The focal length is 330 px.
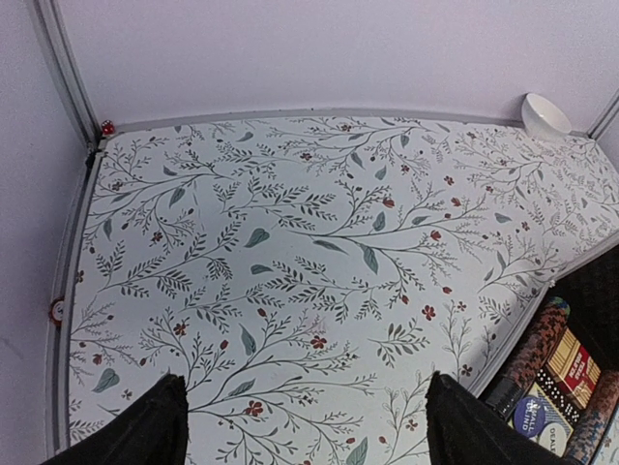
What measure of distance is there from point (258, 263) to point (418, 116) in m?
0.382

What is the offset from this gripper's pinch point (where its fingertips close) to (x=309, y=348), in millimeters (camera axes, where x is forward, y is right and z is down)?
(214, 2, 65)

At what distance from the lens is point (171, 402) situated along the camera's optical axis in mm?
81

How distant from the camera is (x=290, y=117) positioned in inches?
19.16

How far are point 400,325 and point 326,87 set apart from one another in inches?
14.51

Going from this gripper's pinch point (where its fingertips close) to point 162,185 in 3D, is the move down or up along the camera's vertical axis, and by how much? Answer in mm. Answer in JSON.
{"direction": "up", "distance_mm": 106}

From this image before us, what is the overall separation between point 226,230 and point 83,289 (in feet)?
0.598

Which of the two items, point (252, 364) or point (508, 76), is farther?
point (508, 76)

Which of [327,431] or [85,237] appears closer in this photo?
[327,431]

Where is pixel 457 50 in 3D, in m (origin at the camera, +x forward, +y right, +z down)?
(0.451, 0.249, -0.291)

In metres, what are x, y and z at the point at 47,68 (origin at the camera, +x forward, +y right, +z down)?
(0.312, -0.347, -0.214)

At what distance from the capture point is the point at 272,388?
28.2 centimetres

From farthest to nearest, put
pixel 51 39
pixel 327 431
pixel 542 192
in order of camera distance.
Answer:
1. pixel 542 192
2. pixel 51 39
3. pixel 327 431

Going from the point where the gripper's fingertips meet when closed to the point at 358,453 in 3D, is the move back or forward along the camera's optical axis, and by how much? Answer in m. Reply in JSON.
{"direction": "forward", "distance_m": 0.161}

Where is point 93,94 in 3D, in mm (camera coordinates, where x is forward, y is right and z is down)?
(405, -327, -205)

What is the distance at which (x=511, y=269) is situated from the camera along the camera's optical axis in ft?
1.250

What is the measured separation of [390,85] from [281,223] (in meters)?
0.309

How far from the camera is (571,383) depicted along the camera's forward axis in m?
0.273

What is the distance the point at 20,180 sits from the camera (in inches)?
11.06

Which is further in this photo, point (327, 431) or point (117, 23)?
point (117, 23)

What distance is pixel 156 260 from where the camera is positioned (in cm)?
33.9

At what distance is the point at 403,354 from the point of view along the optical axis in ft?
1.024

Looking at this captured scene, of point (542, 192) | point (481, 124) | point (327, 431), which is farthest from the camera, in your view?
point (481, 124)

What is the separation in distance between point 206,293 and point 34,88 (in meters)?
0.342

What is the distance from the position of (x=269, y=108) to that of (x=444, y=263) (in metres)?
0.353

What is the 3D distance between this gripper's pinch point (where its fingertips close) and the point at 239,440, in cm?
22.0

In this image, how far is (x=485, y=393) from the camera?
0.268m
